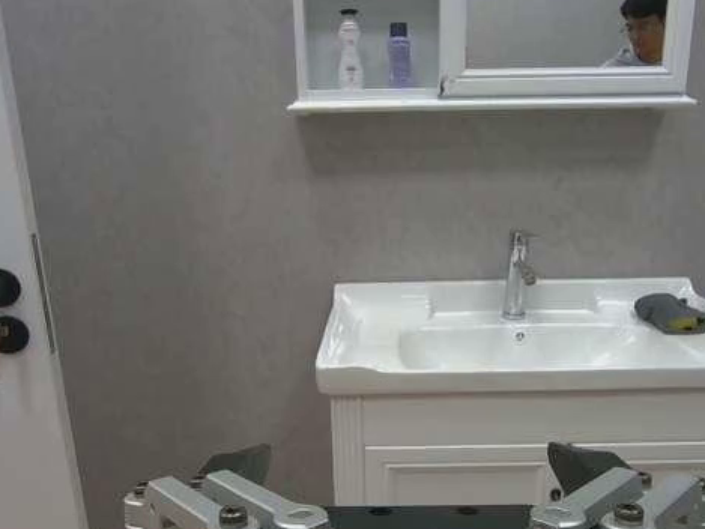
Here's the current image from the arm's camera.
1. For this image, determine the depth of the towel. I need it in cm.
118.3
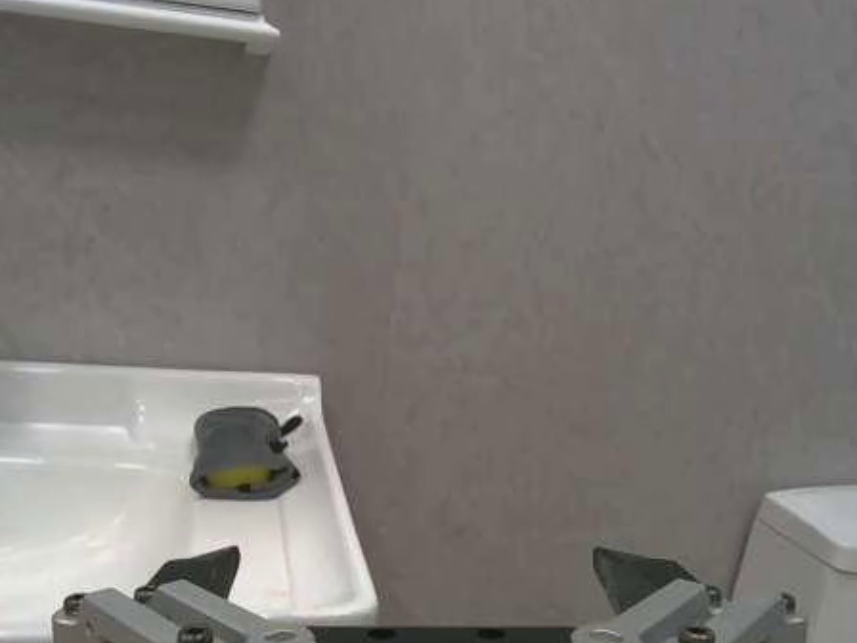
2. For this image, determine the depth of the towel. I need it in cm.
74.2
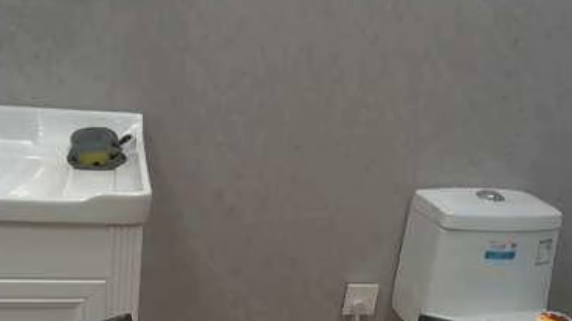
3. For this image, determine the depth of the towel. I need it in cm.
113.6
